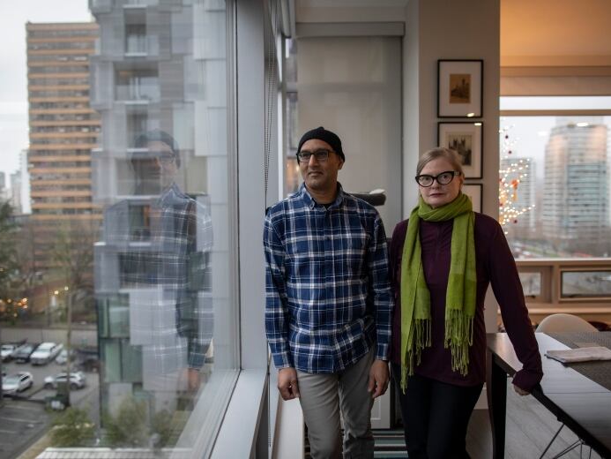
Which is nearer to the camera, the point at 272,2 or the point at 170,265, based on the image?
the point at 170,265

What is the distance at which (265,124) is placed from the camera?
6.39 ft

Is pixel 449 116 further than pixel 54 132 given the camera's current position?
Yes

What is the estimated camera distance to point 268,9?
6.65 feet

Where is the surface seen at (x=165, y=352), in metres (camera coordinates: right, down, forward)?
(-0.27, 0.24, 0.98)

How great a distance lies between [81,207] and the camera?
597mm

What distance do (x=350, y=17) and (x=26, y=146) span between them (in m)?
3.65

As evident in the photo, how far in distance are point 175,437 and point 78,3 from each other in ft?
2.77

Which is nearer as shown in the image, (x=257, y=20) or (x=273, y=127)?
(x=257, y=20)

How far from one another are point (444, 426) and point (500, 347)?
0.78 metres

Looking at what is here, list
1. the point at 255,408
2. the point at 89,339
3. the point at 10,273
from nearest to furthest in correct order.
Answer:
the point at 10,273
the point at 89,339
the point at 255,408

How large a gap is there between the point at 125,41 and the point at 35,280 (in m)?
0.41

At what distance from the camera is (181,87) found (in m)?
1.12

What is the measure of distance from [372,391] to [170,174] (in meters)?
1.10

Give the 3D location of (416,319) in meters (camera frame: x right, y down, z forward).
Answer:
(0.37, 0.30, 1.69)

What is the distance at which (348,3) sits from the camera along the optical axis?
3649 mm

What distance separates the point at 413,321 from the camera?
5.56 ft

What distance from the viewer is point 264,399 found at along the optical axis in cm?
185

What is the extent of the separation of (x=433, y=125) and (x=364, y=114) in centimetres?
72

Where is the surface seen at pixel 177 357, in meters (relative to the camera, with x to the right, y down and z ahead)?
(-0.27, 0.27, 1.08)

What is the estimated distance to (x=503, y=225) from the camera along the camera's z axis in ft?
19.0

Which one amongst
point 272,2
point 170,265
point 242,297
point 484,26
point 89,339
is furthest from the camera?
point 484,26

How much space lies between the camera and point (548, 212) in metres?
5.94
